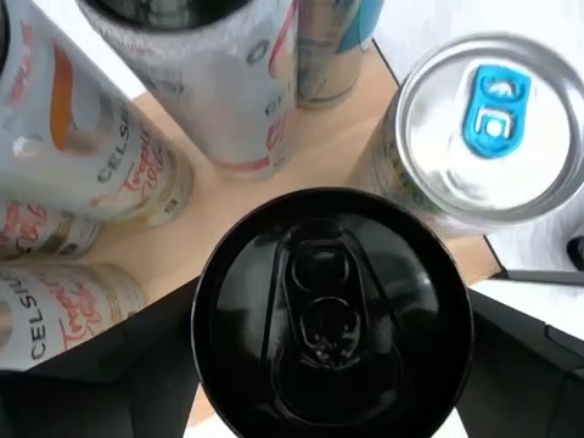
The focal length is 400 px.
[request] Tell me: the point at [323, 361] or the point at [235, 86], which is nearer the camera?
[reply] The point at [323, 361].
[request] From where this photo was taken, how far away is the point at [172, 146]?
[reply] ~21.3 centimetres.
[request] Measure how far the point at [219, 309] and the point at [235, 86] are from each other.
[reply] ~6.7 centimetres.
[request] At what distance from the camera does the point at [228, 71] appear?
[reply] ~10.7 centimetres.
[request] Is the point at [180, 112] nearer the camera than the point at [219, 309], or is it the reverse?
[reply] The point at [219, 309].
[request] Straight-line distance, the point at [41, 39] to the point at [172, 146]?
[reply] ~11.7 centimetres.
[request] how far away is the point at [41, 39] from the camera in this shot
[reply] ~9.6 centimetres.
